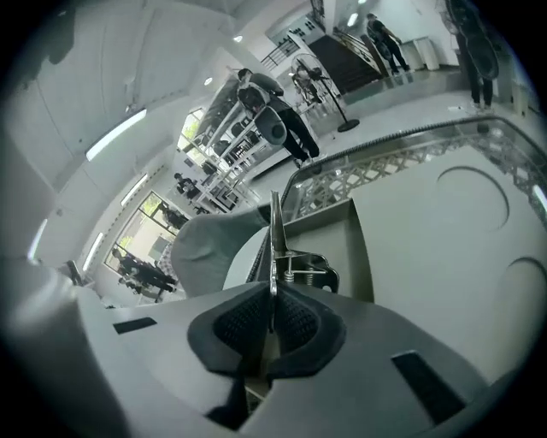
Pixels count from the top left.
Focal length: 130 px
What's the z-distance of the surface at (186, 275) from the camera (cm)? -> 43.5
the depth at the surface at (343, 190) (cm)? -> 24.7
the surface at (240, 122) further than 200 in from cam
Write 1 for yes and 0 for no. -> 0
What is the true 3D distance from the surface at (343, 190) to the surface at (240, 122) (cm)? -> 264.3
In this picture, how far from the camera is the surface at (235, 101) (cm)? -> 173.8
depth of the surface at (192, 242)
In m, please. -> 0.492
